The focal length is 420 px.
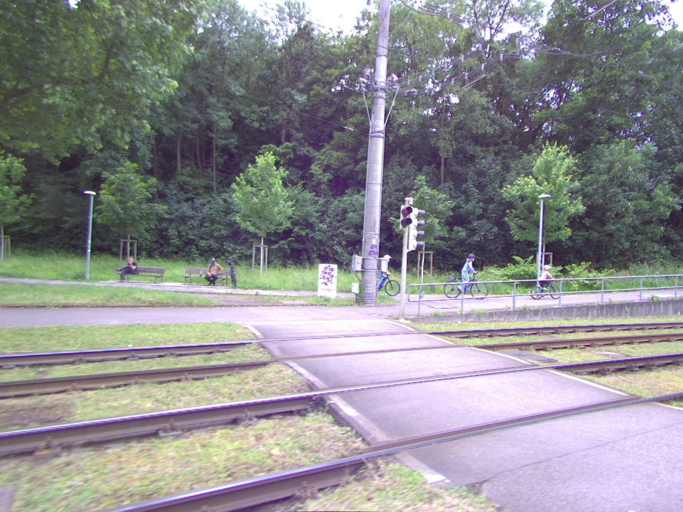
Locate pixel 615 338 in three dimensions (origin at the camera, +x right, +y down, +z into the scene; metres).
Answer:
(6.52, 1.90, 10.10)

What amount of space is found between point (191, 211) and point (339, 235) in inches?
451

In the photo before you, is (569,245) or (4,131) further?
(569,245)

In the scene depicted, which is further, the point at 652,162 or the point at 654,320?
the point at 652,162

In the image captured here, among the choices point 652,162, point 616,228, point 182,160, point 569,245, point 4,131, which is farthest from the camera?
point 182,160

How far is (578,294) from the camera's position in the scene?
1689cm

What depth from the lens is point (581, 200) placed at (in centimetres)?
2302

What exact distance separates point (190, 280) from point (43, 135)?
745cm

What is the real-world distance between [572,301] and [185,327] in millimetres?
12518

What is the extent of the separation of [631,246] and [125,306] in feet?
81.7

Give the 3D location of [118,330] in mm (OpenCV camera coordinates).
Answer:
(-4177, 1327, 7780)

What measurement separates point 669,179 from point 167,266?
2917 centimetres

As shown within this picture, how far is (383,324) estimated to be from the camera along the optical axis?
31.3 feet

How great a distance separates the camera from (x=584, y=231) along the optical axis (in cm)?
2281

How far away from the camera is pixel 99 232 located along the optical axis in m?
31.4

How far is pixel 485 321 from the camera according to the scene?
11546 millimetres

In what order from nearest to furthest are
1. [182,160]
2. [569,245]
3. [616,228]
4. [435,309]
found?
[435,309] → [616,228] → [569,245] → [182,160]

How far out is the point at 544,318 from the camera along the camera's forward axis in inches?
514

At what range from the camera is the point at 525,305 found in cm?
1357

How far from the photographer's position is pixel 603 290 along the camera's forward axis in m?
18.4

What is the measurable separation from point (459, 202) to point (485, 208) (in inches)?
71.4

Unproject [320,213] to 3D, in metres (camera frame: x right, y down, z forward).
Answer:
(-1.78, -3.42, 34.79)
